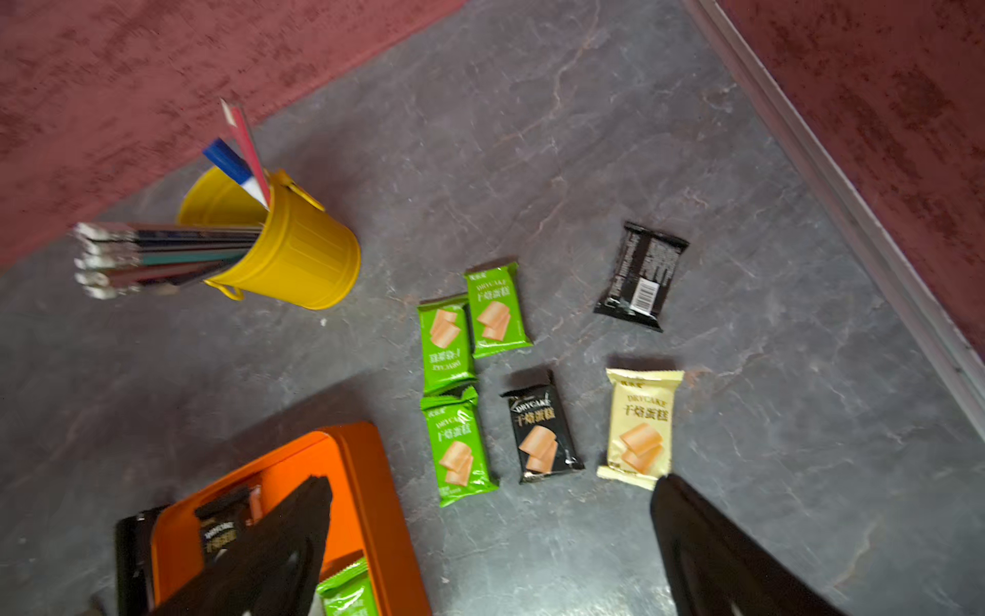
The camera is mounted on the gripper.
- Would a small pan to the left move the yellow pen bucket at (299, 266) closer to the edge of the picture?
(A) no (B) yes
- A
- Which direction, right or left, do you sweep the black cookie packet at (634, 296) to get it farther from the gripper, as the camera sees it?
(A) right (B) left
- A
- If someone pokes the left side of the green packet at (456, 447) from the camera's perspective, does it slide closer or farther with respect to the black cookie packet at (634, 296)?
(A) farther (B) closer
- B
